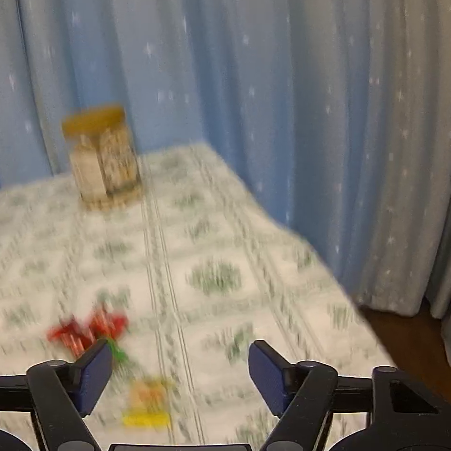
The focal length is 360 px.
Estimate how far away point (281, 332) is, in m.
0.277
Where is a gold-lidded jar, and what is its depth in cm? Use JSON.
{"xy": [102, 154], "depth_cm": 46.6}
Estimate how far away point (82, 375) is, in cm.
9.4
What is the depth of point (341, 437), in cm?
18.3
